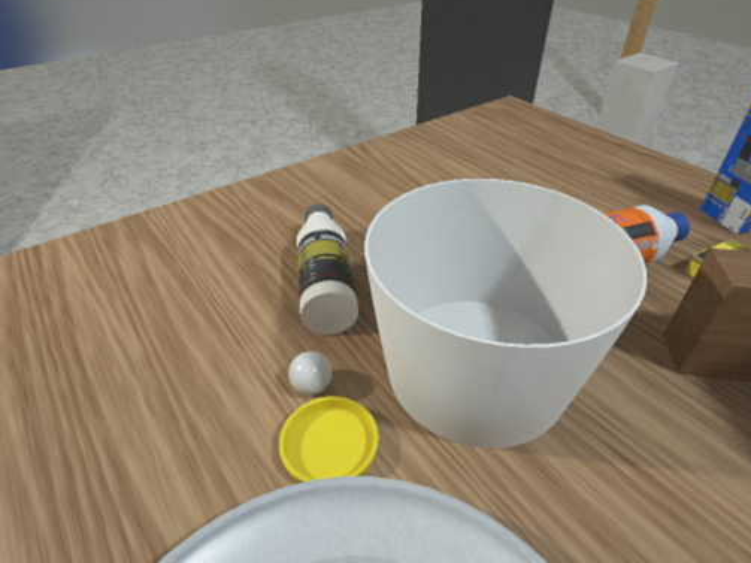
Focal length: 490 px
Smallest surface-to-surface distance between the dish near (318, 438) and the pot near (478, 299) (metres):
0.03
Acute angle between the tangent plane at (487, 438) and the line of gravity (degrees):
9
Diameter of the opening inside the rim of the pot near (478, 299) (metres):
0.18
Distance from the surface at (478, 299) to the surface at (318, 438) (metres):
0.19
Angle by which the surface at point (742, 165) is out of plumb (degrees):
0
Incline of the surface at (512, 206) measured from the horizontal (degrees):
84
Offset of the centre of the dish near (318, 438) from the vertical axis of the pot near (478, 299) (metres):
0.14
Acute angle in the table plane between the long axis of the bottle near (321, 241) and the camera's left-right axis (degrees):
81
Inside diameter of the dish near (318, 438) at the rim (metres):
0.06
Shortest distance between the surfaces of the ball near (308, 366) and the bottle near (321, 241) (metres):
0.04
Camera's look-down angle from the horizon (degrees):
41
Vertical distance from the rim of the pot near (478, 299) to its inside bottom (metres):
0.12
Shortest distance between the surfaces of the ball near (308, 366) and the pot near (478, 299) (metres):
0.04
